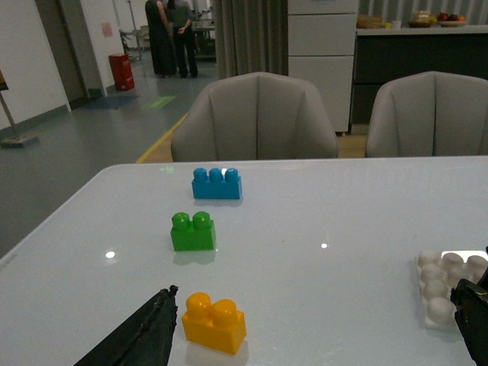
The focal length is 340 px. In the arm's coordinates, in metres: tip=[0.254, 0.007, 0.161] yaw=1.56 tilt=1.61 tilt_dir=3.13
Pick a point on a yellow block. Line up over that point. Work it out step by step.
Yellow block: at (216, 322)
Spot straight below the gripper: below the image
Error right in the image ~ -0.066 m
Error up in the image ~ 0.189 m
Image right, in the arm's axes = (cos(yaw), sin(yaw)) = (cos(1.56), sin(1.56)) = (0.011, 1.000)
Image up, in the arm's axes = (-sin(yaw), cos(yaw)) = (-1.000, 0.011)
Move = error right * image right + error up * image up = -0.066 * (0.011, 1.000) + 0.189 * (-1.000, 0.011) = (-0.190, -0.064) m
New position = tip + move = (0.254, 0.007) + (-0.190, -0.064) = (0.064, -0.057) m
Distance to move = sqrt((-0.190)**2 + (-0.064)**2) = 0.200 m
Lined up already (within 0.02 m)? 0.200 >= 0.02, so no
